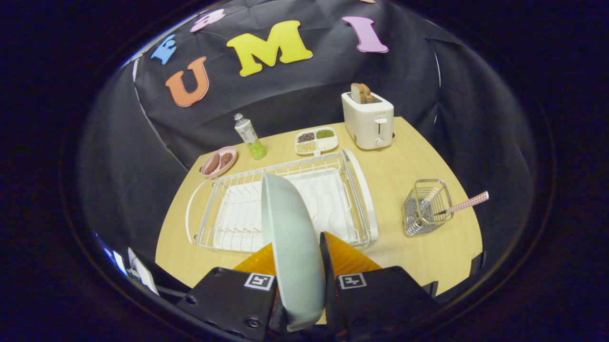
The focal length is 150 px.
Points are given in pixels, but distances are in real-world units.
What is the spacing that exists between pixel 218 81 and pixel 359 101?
64.9cm

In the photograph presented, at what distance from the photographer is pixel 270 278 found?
6.1cm

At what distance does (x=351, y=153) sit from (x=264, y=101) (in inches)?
21.41

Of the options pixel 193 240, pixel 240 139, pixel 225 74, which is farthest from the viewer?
pixel 240 139

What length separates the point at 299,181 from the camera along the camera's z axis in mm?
439

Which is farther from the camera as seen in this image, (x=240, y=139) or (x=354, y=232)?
(x=240, y=139)

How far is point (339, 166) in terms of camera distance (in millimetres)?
419

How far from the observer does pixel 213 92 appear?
52.9cm

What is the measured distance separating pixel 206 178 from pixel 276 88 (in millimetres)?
570

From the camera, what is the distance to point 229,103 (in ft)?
1.966

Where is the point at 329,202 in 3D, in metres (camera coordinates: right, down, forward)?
(0.048, 0.074, 0.359)

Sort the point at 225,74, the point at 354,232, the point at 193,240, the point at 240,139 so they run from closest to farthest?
the point at 354,232 → the point at 193,240 → the point at 225,74 → the point at 240,139

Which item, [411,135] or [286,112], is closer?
[411,135]

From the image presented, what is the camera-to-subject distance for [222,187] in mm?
471

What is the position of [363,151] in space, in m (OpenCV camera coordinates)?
(0.182, -0.090, 0.487)

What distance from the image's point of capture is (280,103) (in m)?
0.642

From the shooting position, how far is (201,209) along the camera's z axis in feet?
1.458

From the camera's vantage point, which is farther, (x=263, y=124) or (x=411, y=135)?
(x=263, y=124)

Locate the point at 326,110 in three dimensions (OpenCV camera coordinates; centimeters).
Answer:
(8.4, -36.1, 68.5)

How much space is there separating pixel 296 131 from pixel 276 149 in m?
0.170

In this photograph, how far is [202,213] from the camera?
0.427 m

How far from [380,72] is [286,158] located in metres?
0.657

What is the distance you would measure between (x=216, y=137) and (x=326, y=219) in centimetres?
78.3
